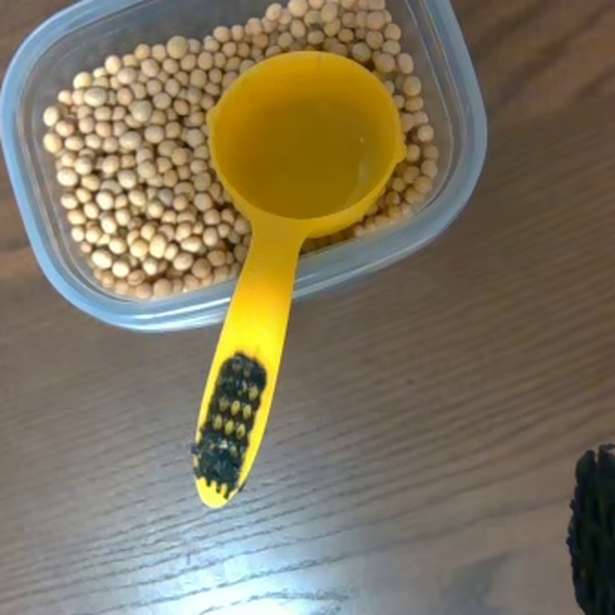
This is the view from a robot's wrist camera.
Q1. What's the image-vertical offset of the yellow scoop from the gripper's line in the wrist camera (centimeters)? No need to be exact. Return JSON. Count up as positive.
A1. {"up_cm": 5}

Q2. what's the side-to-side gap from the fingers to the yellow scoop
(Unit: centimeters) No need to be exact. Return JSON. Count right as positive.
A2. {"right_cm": 2}

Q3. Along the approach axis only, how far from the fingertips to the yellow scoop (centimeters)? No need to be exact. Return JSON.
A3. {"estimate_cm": 16}

